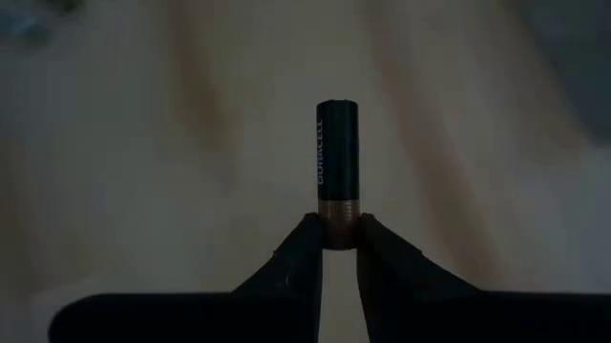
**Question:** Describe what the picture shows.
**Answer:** In a dim, blurry view, a black and copper Duracell battery is held upright between two dark gripper fingers over a pale surface with brownish streaks.

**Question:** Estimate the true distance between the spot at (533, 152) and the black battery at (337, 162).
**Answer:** 18.1 cm

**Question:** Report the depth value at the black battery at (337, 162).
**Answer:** 10.2 cm

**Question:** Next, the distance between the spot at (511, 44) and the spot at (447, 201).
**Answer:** 12.6 cm

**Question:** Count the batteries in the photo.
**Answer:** One battery.

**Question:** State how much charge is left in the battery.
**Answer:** Can't tell from the photo.

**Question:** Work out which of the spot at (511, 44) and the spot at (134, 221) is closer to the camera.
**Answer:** the spot at (134, 221)

